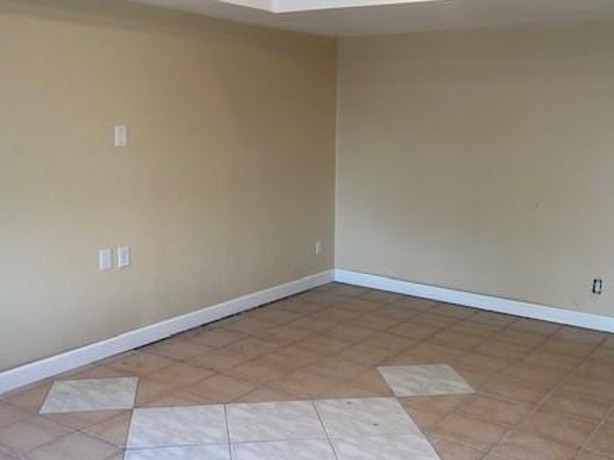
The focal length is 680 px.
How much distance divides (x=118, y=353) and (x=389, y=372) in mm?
1583

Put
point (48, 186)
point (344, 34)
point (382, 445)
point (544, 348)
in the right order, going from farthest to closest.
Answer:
point (344, 34) > point (544, 348) > point (48, 186) > point (382, 445)

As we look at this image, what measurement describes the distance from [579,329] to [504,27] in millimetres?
2140

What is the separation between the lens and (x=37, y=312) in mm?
3550

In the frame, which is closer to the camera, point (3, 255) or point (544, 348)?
point (3, 255)

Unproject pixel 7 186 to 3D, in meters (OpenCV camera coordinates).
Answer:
(-1.47, -0.21, 3.34)

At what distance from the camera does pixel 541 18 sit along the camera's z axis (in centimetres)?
417

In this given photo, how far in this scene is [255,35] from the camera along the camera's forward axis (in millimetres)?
4707

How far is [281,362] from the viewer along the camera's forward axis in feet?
12.8

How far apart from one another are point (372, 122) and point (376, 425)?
2934mm

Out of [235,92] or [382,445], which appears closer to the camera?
[382,445]

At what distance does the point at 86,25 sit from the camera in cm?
360

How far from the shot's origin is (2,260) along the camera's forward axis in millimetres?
3365

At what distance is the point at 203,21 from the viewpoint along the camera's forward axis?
168 inches

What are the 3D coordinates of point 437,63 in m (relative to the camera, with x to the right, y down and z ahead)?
(0.98, -1.25, 5.04)

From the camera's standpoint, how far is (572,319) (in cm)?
465

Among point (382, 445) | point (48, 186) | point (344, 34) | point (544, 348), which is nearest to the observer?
point (382, 445)

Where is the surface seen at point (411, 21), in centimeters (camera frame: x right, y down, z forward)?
(67, -134, 431)

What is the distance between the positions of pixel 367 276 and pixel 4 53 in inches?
131

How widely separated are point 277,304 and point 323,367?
1332mm

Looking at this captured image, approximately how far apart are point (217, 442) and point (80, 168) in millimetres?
1678

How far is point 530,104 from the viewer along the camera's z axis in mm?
4655

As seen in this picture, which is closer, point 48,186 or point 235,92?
point 48,186
